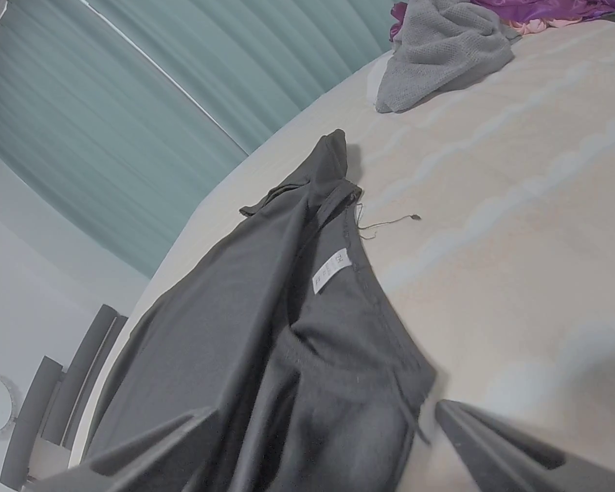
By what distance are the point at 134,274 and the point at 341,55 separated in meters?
2.443

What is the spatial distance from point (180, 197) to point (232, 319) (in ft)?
6.029

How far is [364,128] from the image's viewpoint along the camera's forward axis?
0.316m

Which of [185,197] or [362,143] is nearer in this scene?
[362,143]

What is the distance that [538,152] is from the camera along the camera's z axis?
11.2 centimetres

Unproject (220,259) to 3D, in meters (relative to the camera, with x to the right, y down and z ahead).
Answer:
(-0.122, 0.016, 0.344)

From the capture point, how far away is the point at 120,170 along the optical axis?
1612mm

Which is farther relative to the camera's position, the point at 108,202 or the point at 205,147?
the point at 108,202

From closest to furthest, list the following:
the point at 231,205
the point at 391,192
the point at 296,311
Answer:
the point at 296,311 → the point at 391,192 → the point at 231,205

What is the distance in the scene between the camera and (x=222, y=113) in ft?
4.657

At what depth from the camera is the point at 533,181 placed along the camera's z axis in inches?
4.09

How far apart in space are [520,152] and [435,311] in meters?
0.117

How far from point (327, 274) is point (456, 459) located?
0.404 ft

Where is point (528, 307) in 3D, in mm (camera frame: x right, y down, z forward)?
(83, 20, 72)

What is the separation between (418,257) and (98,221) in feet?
8.496

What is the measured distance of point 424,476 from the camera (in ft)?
0.187

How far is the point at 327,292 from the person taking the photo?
0.150 metres

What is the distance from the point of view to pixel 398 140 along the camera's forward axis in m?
0.232

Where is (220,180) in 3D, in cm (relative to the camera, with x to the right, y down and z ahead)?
(-59.5, -45.7, 168.6)

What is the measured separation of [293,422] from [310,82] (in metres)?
1.576

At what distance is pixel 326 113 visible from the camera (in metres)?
0.602

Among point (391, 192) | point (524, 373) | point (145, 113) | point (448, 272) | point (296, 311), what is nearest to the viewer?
point (524, 373)
